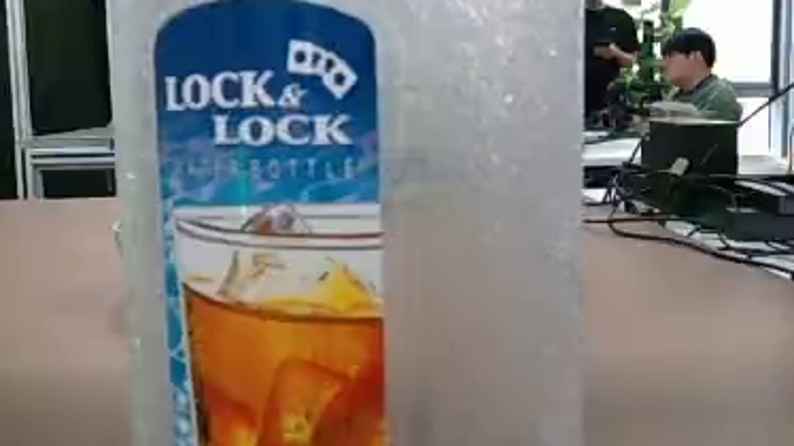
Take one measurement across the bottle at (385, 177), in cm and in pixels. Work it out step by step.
True size ≈ 8.0 cm
Edge pixels: (119, 182), (578, 175)
Size in pixels = √((578 - 119)² + (182 - 175)²) = 459 px
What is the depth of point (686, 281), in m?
0.700
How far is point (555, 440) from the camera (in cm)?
14.6
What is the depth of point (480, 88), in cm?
12.8
